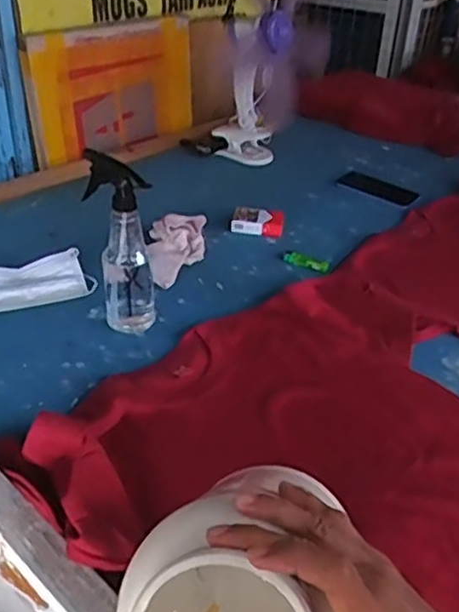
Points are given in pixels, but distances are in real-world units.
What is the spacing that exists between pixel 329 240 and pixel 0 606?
792 millimetres

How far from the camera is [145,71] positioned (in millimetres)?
1513

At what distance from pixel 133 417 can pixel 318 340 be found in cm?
28.3

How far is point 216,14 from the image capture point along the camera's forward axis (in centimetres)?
160.6

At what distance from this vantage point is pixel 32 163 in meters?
1.463

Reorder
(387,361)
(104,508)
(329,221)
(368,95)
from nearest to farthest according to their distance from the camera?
(104,508) < (387,361) < (329,221) < (368,95)

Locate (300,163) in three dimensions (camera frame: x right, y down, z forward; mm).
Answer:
(152, -307, 1395)

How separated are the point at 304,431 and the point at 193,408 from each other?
0.446 feet

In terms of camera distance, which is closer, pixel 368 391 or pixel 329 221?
pixel 368 391

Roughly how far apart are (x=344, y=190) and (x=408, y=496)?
2.563 ft

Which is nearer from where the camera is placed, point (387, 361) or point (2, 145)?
point (387, 361)

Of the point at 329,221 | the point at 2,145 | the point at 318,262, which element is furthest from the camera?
the point at 2,145

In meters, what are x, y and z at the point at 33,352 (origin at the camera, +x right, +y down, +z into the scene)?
(-0.260, 0.063, 0.876)

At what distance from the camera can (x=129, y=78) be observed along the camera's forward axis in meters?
1.485

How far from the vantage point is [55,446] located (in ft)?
2.177

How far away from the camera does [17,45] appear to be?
1.332 meters

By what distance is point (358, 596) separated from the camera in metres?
0.329

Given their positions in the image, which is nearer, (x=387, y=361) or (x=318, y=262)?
(x=387, y=361)

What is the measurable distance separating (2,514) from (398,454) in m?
0.434

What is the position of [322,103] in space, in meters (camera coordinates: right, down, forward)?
(0.236, -0.514, 1.651)

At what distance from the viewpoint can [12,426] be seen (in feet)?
2.507

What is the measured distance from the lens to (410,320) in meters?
0.927

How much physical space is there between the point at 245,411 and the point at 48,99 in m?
0.907
